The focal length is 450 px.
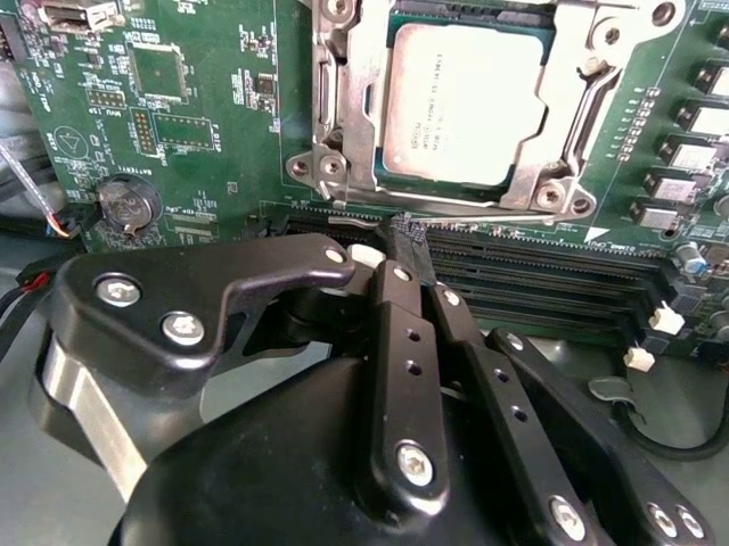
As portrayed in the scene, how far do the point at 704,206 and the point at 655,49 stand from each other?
0.181 feet

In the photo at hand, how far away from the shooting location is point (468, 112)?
12.6 centimetres

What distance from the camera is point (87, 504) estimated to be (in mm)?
127

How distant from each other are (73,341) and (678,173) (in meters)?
0.157

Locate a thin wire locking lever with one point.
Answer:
[490, 217]

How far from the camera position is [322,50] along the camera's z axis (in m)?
0.124

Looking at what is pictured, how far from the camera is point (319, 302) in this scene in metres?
0.109

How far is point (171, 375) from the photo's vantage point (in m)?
0.067

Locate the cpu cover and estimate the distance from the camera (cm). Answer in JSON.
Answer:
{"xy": [361, 102], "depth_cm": 13.0}

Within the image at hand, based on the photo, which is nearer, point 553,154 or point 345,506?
point 345,506

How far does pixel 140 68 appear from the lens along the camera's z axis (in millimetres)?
141

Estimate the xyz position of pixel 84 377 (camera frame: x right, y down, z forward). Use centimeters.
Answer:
(-4.3, 1.7, 6.9)

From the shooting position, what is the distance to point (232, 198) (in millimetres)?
166

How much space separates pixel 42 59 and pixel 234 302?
0.402 ft

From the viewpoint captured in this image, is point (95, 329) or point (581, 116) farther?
point (581, 116)

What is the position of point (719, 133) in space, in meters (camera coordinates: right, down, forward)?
(0.097, -0.038, 0.122)

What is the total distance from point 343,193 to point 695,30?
4.16 inches

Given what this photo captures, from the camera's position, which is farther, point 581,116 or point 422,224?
point 422,224

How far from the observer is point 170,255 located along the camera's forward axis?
85 mm
